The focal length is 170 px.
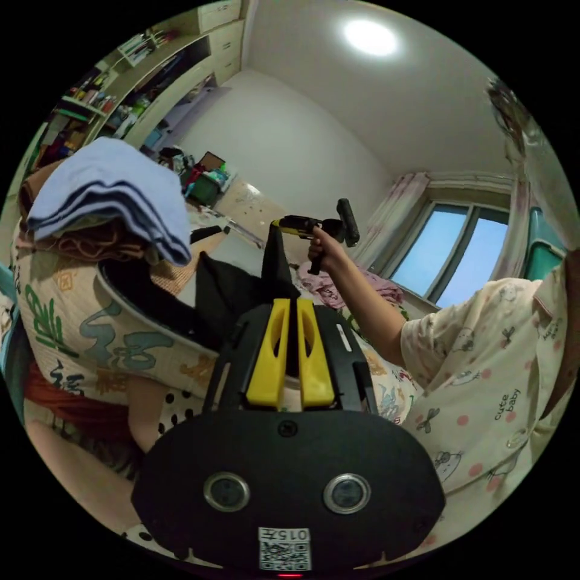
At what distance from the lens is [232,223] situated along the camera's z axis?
2.183m

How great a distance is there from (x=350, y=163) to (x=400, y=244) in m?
1.659

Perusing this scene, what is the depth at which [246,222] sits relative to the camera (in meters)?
2.350

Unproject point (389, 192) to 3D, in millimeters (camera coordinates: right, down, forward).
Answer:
(1854, -1950, 2555)

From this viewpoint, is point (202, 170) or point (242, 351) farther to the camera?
point (202, 170)

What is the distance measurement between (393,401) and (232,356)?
25.80 inches

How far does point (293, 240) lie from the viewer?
2642 mm

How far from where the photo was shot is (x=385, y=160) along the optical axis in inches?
89.58

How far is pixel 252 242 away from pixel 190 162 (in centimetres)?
158.5

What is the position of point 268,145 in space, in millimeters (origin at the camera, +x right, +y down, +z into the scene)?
(-356, -2289, 1987)

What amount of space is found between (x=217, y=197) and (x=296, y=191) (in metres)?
1.218

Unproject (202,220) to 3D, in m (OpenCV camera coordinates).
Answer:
(-0.686, -0.574, 1.118)

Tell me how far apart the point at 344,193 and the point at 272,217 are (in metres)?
1.338

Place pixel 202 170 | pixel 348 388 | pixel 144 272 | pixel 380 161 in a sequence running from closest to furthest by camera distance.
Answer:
pixel 348 388, pixel 144 272, pixel 202 170, pixel 380 161

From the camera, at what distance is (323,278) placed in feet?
4.577

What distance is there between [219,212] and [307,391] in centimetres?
266.0

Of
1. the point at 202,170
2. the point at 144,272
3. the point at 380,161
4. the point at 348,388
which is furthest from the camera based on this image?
the point at 380,161

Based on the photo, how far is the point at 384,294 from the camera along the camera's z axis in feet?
4.425

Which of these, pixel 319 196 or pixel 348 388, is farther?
pixel 319 196

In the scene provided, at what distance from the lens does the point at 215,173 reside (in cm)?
180.1

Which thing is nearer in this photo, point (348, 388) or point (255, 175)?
point (348, 388)

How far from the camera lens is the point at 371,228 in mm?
2348

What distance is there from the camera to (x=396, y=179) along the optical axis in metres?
2.541
